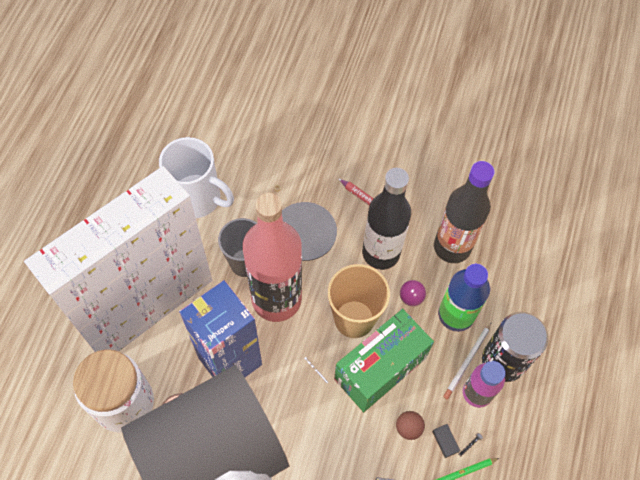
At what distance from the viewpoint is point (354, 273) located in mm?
1125

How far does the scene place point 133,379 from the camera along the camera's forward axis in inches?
40.08

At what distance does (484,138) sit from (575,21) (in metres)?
0.312

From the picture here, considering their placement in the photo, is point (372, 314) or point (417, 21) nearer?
point (372, 314)

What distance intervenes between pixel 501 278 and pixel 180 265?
0.486m

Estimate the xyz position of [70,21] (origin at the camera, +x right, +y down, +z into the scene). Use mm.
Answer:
(-443, -388, 1418)

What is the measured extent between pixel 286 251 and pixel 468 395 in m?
0.341

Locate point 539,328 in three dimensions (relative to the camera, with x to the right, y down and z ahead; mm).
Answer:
(291, 117, 1059)

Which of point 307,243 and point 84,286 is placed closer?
point 84,286

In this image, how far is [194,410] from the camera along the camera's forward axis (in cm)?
68.3

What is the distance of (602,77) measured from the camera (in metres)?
1.387

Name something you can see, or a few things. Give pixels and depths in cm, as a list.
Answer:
- can [517, 344]: 104.9 cm
- bottle [464, 215]: 109.8 cm

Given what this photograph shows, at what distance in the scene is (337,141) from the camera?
1.322 metres

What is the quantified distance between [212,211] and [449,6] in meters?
0.585

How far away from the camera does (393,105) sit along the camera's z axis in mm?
1354

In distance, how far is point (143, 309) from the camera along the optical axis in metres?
1.113

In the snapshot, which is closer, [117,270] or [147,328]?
[117,270]

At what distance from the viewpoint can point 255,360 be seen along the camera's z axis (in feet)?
3.659
